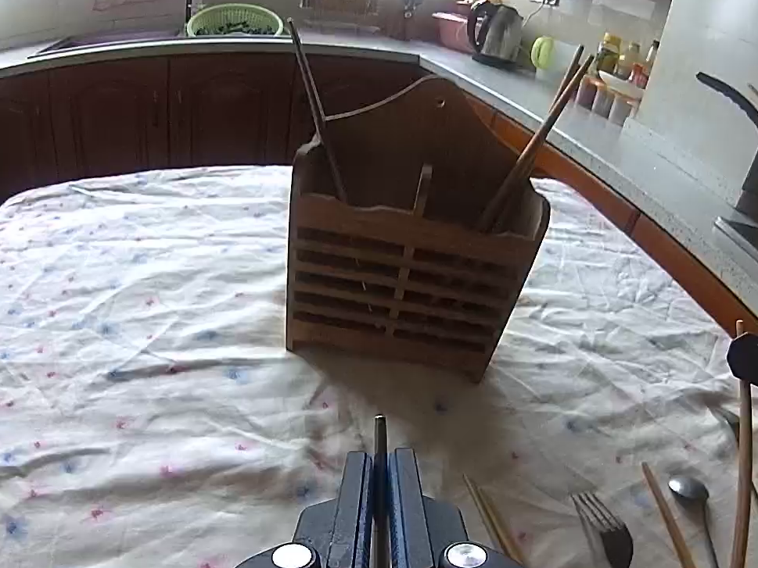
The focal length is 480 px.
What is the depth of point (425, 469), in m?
0.28
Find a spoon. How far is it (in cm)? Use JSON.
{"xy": [691, 493], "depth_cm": 27.8}
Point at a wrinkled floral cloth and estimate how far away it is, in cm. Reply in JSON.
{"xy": [101, 376], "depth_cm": 28.1}
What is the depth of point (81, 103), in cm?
103.7
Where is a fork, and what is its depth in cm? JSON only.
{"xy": [613, 532], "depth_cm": 25.6}
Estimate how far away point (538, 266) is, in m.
0.48
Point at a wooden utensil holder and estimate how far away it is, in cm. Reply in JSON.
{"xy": [418, 274], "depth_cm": 28.9}
